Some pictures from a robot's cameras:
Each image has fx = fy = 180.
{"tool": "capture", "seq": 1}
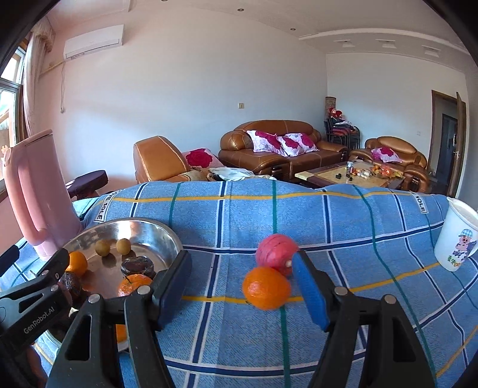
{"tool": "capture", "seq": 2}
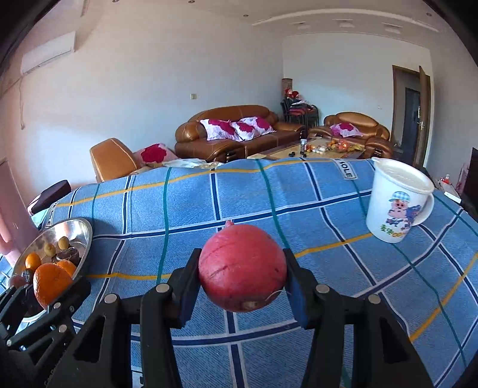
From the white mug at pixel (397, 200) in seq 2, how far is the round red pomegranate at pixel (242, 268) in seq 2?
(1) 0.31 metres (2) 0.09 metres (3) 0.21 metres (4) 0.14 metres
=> 3
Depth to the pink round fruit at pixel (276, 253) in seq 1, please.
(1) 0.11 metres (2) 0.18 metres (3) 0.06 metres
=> 2
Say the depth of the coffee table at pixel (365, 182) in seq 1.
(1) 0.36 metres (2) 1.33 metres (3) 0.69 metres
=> 2
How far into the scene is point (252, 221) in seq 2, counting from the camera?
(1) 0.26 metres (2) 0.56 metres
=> 1
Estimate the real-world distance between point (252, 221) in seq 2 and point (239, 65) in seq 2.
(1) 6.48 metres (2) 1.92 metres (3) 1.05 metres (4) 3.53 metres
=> 4
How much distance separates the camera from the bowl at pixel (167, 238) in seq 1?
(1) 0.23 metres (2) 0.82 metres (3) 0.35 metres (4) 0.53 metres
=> 1
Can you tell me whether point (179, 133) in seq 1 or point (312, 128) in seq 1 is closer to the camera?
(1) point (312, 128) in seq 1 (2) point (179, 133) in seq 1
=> 2
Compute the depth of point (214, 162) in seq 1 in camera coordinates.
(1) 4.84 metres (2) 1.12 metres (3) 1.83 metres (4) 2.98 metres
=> 3
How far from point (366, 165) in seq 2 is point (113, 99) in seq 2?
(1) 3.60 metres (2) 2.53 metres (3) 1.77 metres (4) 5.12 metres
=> 2
